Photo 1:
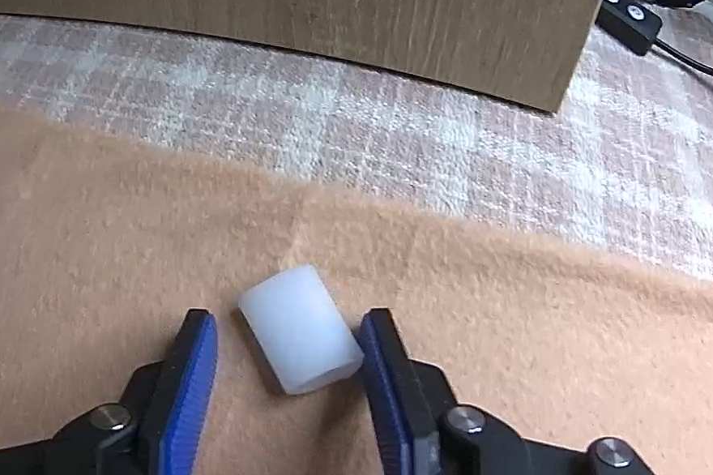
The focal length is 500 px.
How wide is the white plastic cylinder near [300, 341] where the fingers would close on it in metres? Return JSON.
{"answer_m": 0.020}
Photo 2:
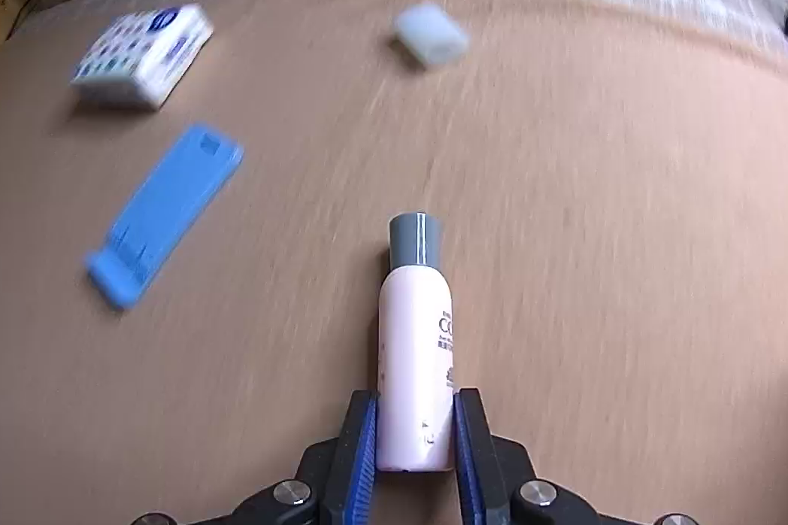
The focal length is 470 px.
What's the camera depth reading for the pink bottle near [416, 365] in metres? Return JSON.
{"answer_m": 0.116}
